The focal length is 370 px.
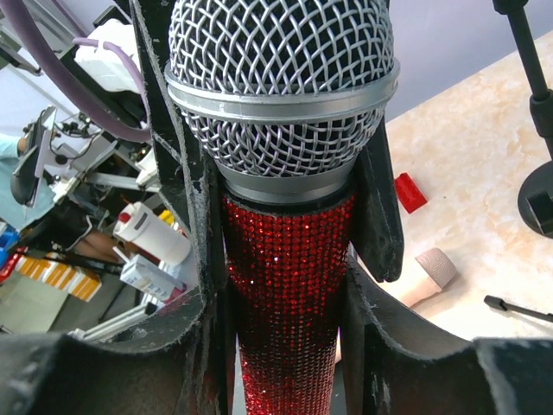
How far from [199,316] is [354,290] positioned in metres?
0.043

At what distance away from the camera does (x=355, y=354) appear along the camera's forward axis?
9.6cm

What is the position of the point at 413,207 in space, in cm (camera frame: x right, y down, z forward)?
(20.0, -0.1, 53.1)

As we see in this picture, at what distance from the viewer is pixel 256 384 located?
0.133 m

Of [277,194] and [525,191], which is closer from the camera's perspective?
[277,194]

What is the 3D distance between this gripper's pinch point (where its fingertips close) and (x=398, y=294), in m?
0.322

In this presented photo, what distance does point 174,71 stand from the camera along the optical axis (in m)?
0.079

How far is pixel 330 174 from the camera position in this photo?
0.280 feet

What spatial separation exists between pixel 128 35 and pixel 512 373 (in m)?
0.415

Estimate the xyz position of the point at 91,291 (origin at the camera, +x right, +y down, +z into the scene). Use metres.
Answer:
(-1.635, 0.747, 3.411)

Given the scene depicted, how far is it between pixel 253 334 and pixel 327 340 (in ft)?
0.079

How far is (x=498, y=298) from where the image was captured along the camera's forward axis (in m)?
0.369

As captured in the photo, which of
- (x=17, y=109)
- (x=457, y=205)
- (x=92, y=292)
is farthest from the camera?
(x=92, y=292)

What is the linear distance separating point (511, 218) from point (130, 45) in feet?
1.477

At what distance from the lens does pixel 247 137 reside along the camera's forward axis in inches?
2.97

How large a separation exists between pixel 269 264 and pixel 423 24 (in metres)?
0.673

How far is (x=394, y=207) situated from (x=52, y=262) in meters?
3.704

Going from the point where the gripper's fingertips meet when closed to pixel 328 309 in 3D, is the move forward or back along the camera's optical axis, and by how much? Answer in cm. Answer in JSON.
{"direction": "back", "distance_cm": 3.7}

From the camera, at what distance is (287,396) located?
131 mm

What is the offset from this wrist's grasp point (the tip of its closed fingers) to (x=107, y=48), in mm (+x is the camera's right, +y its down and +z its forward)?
(-166, -172, 216)

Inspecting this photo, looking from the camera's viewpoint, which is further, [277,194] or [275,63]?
[277,194]

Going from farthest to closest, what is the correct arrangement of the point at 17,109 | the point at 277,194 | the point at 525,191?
the point at 17,109, the point at 525,191, the point at 277,194

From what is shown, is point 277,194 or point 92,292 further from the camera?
point 92,292

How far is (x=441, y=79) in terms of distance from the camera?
2.261 feet

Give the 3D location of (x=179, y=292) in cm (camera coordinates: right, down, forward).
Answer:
(-20.1, 17.8, 79.4)

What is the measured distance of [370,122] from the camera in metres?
0.079

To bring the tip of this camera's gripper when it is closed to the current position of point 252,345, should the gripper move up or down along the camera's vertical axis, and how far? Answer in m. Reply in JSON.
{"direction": "down", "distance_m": 0.023}
